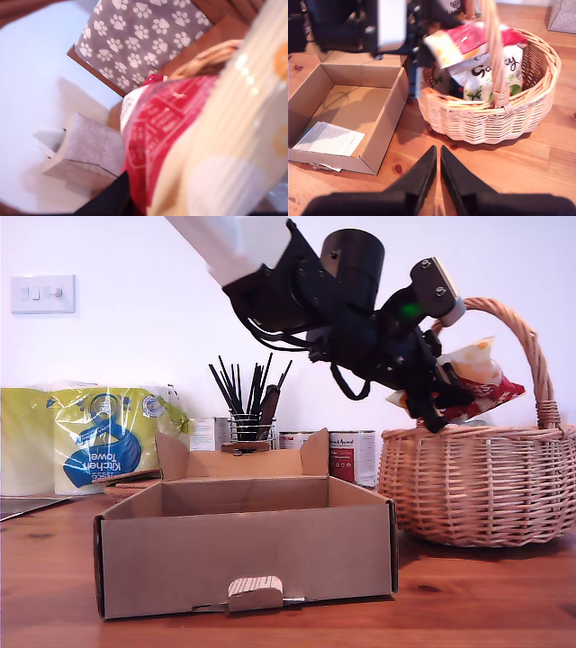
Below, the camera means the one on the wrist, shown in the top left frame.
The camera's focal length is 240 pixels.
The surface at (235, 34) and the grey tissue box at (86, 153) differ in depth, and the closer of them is the surface at (235, 34).
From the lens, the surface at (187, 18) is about 44.9 centimetres away.
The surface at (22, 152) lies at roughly 50.1 centimetres from the camera.
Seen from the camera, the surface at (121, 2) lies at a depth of 46.5 centimetres.
